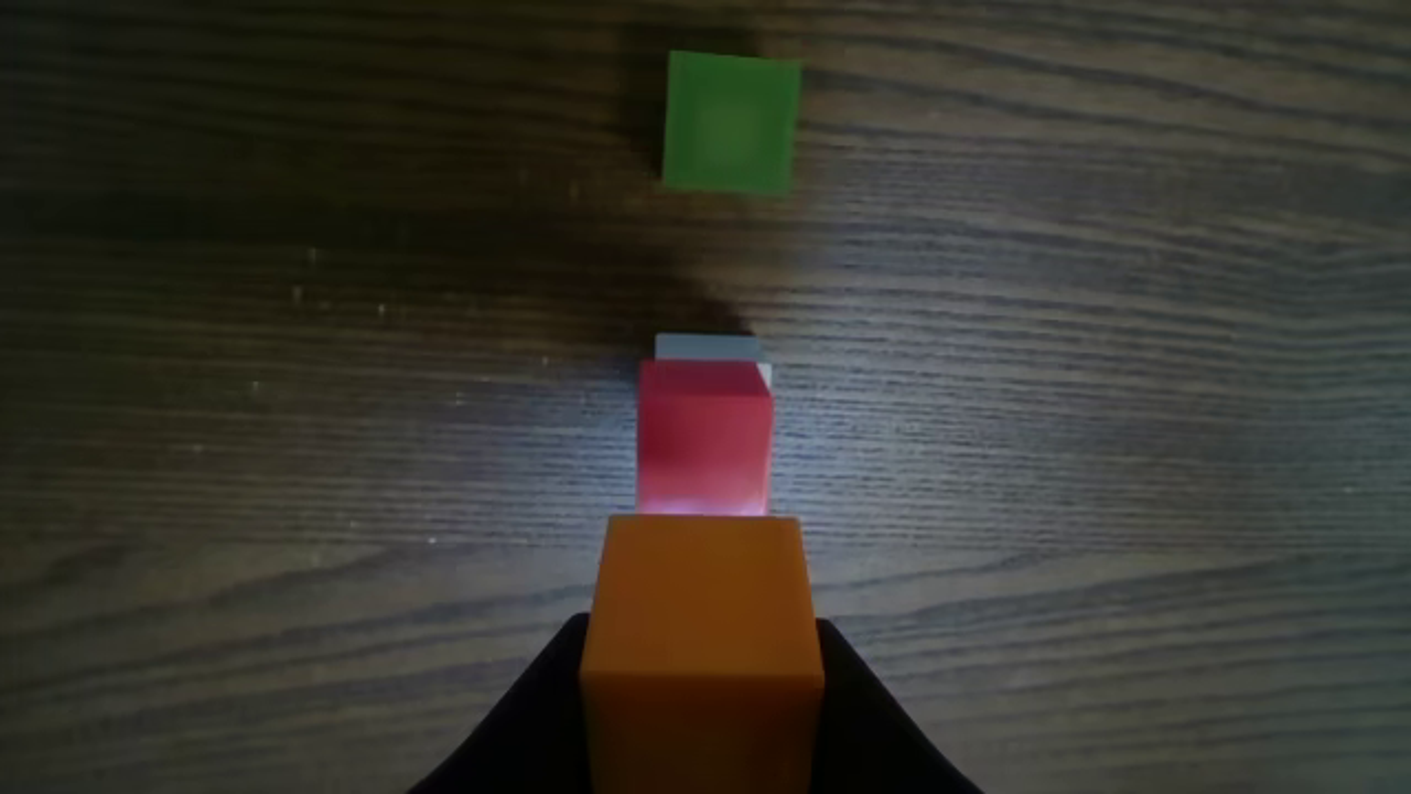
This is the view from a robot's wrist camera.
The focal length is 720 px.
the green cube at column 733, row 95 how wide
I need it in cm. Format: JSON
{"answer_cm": 2.6}
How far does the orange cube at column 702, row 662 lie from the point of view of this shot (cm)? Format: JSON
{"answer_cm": 7.8}
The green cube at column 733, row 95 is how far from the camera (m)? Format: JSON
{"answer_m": 0.141}
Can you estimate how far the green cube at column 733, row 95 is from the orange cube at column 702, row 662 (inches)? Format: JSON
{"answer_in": 4.3}
